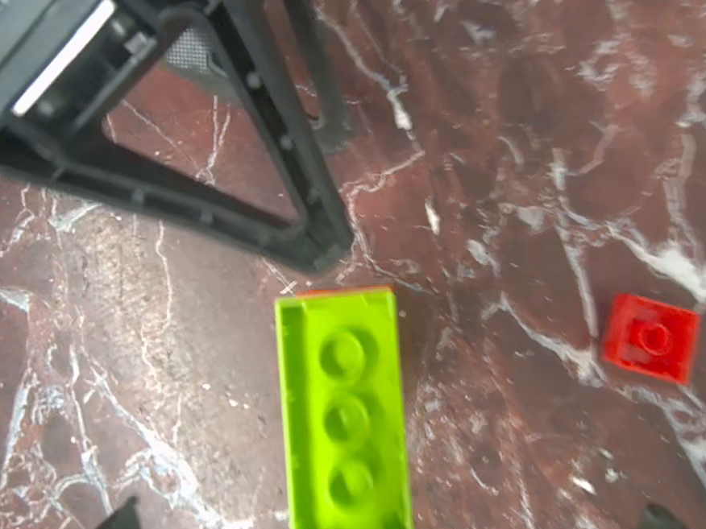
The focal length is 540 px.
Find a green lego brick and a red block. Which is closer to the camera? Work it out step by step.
Green lego brick: pixel (337, 330), depth ≈ 14.6 cm
Red block: pixel (654, 330), depth ≈ 25.4 cm
Comparison: 14.6 < 25.4
Answer: green lego brick
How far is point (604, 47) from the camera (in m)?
0.282
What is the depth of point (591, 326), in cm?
27.3
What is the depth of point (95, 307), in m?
0.273
